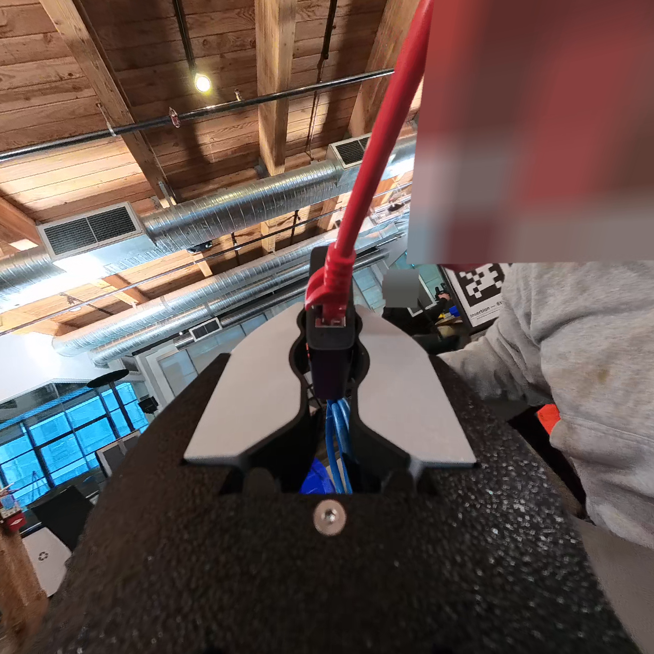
- So how far away from us is the spot at pixel 328,444 in this picture (meters)?
= 0.16
- So how far away from us is the spot at pixel 211,5 in this picture (meters)?
= 1.89
- So how far away from us is the spot at pixel 76,234 in this picture (meters)?
= 2.19
- So how far away from us is the spot at pixel 254,84 in this picture (meters)?
= 2.53
- So how far away from us is the spot at pixel 458,303 in this picture (meters)?
= 1.02
